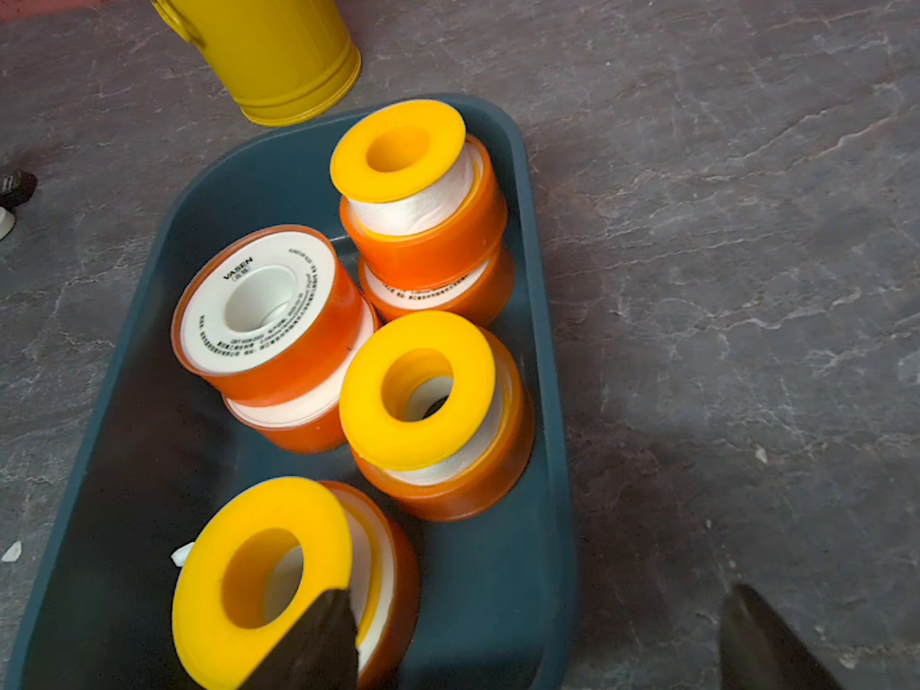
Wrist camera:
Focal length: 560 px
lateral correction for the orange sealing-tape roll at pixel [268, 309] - left
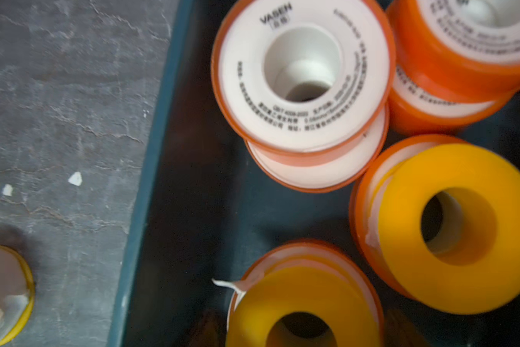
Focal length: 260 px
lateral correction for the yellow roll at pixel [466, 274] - right
